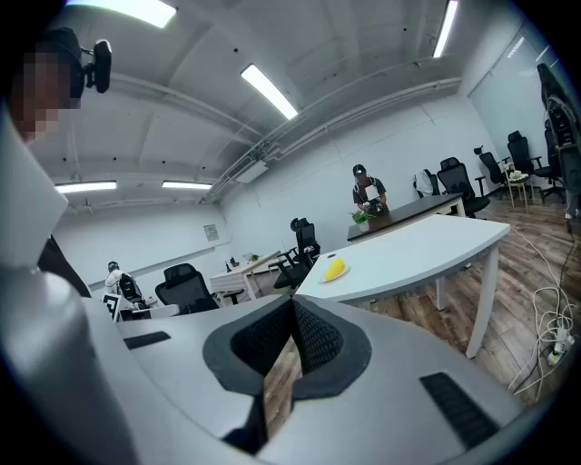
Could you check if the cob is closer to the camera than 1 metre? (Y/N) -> Y.
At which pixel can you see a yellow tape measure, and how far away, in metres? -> Can't see any yellow tape measure.
